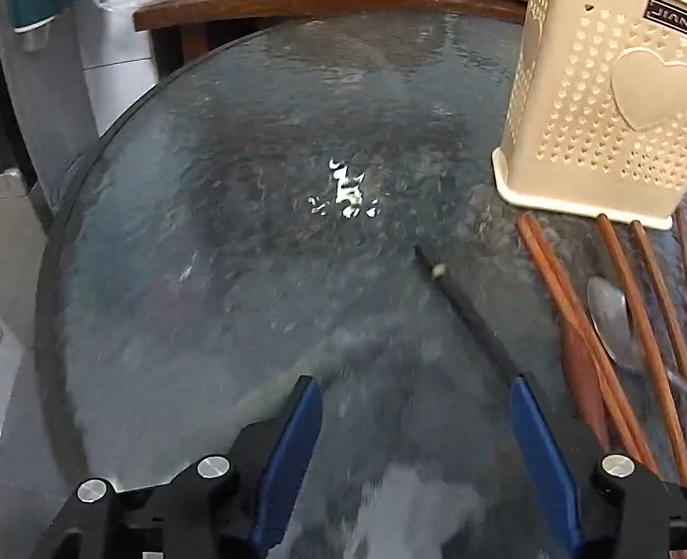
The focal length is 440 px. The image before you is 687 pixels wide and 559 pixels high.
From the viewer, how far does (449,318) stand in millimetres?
204

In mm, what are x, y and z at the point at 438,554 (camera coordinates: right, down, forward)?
(30, 101, 135)

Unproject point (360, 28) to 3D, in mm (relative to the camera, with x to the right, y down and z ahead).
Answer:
(11, -310, 481)

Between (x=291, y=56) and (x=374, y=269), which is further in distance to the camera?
(x=291, y=56)

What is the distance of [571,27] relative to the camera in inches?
6.43

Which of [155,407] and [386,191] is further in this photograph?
[386,191]

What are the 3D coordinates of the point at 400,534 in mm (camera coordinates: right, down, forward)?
(17, 94, 141)

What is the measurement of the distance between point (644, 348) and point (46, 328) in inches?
12.20

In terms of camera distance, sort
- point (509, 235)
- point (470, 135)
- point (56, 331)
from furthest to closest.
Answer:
point (470, 135) > point (509, 235) > point (56, 331)

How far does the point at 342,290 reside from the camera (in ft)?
0.707

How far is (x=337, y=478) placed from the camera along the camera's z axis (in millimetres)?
156

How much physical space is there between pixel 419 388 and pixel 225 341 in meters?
0.089

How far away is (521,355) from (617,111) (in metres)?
0.144

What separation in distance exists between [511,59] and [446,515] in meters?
0.476

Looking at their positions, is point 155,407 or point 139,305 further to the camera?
point 139,305

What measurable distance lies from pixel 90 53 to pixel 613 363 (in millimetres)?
964

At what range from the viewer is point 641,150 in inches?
8.08

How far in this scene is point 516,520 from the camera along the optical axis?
141 mm

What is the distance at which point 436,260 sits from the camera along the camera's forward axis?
8.93 inches

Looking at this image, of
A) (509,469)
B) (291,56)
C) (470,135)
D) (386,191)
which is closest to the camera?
(509,469)

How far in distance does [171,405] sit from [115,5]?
0.747 m

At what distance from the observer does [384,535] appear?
0.141 m

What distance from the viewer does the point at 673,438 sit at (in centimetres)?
14.2
